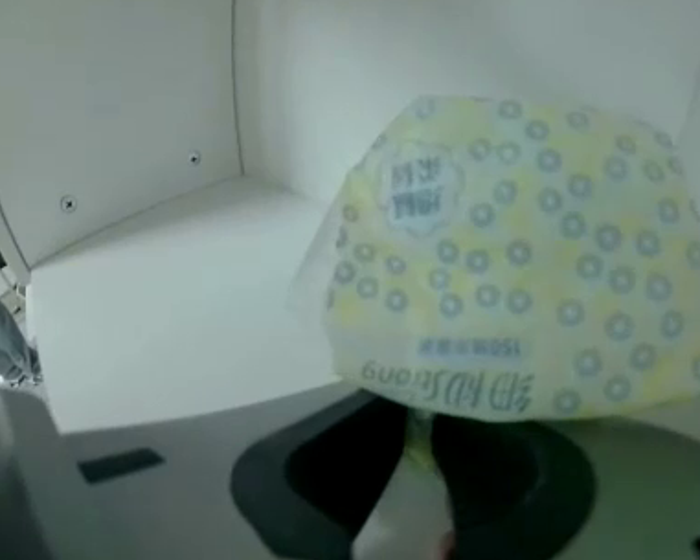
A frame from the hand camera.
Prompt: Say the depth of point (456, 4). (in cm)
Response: 9.8cm.

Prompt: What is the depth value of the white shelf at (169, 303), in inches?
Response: 6.3in.

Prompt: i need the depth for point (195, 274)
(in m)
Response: 0.183m.

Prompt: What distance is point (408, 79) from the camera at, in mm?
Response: 141mm.

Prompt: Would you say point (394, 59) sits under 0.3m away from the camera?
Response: Yes.

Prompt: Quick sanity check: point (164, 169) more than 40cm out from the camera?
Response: No.

